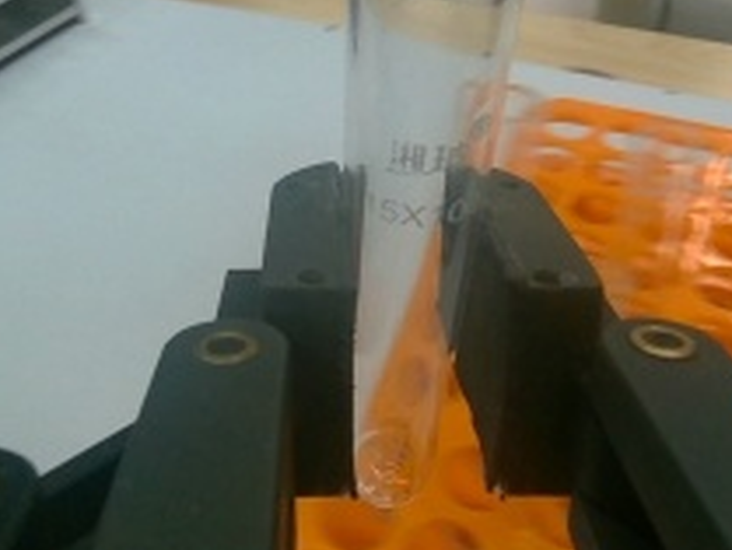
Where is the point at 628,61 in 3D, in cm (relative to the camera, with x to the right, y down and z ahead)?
(16.0, -13.1, 46.3)

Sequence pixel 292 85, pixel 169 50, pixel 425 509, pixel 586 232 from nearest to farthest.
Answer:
pixel 425 509 → pixel 586 232 → pixel 292 85 → pixel 169 50

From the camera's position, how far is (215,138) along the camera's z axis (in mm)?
388

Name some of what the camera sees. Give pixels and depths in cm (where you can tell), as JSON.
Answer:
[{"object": "orange rack", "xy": [688, 222], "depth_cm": 25.6}, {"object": "clear glass test tube", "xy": [425, 82]}]

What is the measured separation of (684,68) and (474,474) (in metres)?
0.352

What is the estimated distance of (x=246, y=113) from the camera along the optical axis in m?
0.403

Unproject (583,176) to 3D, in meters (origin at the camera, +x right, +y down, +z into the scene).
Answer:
(0.078, -0.036, 0.276)

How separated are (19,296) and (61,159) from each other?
3.77 inches

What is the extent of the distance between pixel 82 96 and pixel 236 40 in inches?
3.95

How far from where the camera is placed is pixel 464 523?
0.184 meters

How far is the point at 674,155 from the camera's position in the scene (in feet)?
0.931

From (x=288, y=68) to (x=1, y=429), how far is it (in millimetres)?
258

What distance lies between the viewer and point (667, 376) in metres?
0.071

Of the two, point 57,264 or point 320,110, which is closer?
point 57,264

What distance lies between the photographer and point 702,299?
0.760 ft

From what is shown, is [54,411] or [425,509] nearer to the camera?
[425,509]

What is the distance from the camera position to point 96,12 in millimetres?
496

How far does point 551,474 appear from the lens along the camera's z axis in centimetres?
8.6
